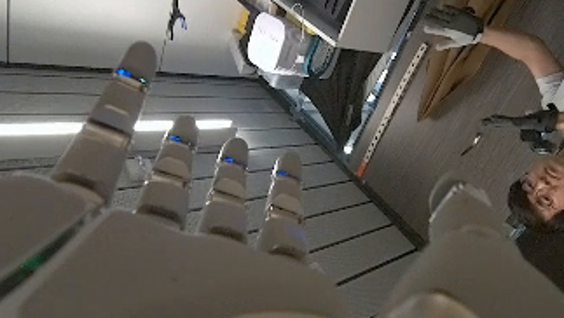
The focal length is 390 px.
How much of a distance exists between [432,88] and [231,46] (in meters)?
1.547

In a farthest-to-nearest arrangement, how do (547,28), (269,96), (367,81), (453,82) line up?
1. (269,96)
2. (367,81)
3. (453,82)
4. (547,28)

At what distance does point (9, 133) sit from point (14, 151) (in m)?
0.081

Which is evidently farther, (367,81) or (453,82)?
(367,81)

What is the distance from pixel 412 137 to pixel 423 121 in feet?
0.365

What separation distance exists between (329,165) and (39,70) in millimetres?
1850

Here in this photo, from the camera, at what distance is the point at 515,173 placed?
1.810 metres

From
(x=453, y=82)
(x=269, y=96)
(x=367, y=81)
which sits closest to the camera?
(x=453, y=82)

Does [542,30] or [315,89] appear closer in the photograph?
[542,30]

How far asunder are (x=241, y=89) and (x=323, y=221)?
4.311 feet

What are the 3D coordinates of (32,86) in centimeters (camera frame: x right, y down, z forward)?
(-138.6, -37.6, 220.4)

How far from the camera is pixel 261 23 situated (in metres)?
2.290

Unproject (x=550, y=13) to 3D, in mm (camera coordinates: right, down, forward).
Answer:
(1208, -605, 1667)

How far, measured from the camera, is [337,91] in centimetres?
257.8

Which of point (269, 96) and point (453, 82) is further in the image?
point (269, 96)

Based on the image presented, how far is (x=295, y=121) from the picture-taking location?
2.941 m

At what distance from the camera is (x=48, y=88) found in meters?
2.243

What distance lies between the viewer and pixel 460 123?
1992 mm

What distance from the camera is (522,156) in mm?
1782

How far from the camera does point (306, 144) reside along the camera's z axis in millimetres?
2733

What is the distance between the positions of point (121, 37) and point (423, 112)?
1.912 m

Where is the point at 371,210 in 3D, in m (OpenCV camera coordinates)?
(0.557, 0.294, 2.391)

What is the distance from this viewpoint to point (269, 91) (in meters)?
3.163
